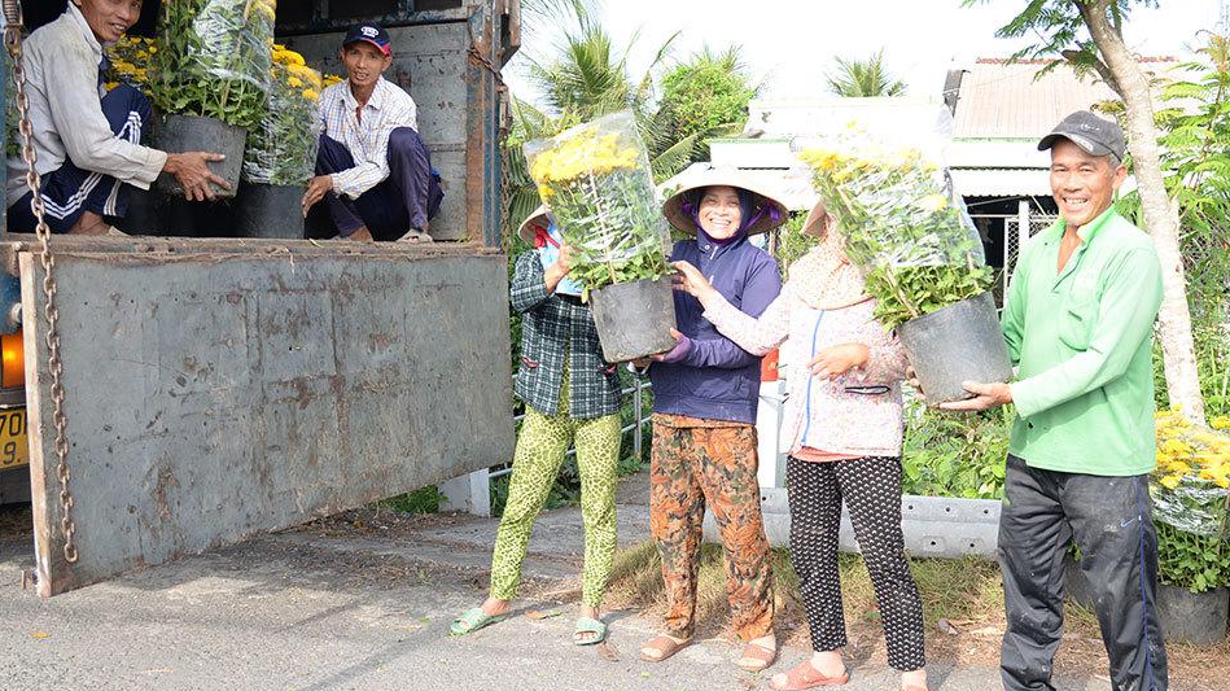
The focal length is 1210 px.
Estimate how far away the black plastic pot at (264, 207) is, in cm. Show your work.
Edges: (233, 213), (304, 213)
Actual size ≈ 27.4 cm
Apparent size = 304 - 233 = 71 px
Depth = focal length × actual size / apparent size = 1210 × 27.4 / 71 = 467.0 cm
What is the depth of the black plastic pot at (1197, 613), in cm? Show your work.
Edges: (1158, 616), (1228, 616)
Actual size ≈ 25.7 cm
Apparent size = 1228 - 1158 = 70 px
Depth = focal length × actual size / apparent size = 1210 × 25.7 / 70 = 444.2 cm
